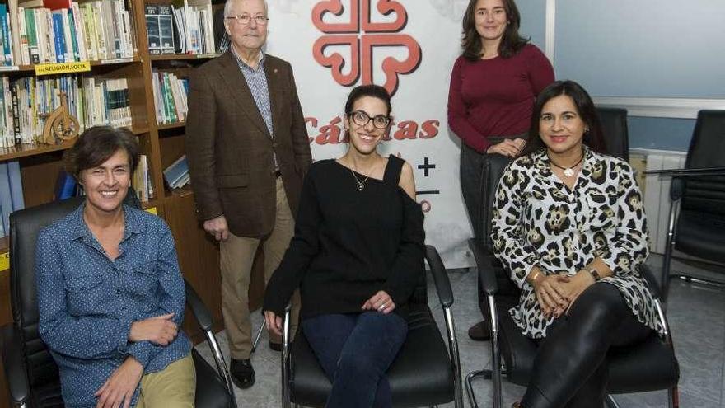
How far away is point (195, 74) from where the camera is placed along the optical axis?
252 centimetres

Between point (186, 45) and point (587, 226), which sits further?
point (186, 45)

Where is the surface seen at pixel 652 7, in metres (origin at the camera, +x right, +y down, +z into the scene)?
(1.61, -1.09, 3.51)

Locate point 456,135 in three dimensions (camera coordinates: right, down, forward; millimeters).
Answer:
(488, -353, 3262)

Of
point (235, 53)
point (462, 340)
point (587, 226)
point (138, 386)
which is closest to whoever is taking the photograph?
point (138, 386)

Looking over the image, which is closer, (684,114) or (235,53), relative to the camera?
(235,53)

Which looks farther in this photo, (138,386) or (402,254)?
(402,254)

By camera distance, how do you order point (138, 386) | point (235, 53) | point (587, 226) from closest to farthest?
point (138, 386)
point (587, 226)
point (235, 53)

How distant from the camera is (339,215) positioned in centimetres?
217

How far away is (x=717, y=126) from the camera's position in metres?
3.16

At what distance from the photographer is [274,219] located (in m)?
2.70

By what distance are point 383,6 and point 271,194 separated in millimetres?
1283

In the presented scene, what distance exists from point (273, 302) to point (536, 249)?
94 centimetres

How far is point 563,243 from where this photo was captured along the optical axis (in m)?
2.18

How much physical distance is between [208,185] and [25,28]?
34.1 inches

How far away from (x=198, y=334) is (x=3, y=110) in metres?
1.35

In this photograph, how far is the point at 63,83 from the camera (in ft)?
8.29

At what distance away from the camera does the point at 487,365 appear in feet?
9.30

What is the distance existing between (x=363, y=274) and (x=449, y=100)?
1.31m

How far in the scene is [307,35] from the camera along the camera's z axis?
3211mm

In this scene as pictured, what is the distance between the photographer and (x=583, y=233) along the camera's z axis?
85.9 inches

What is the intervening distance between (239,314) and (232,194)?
56cm

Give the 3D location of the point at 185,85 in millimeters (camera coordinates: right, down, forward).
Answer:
(-852, -572, 3041)
